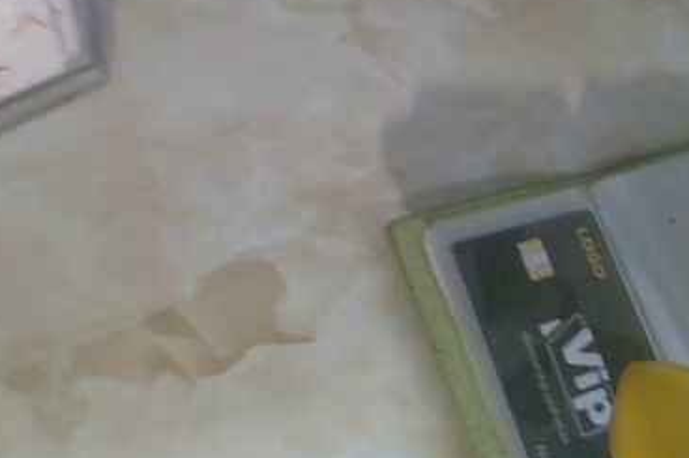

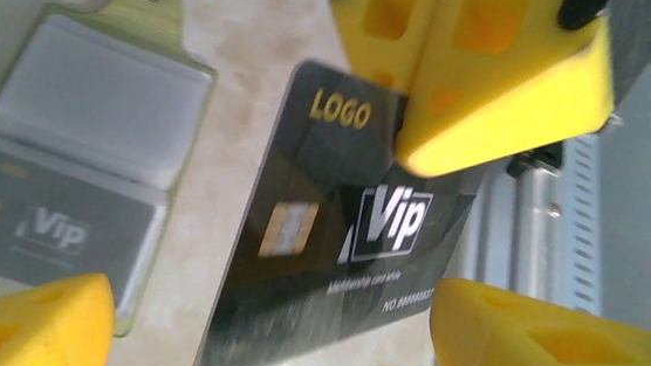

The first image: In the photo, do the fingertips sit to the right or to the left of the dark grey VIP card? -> left
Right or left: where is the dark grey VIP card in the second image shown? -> left
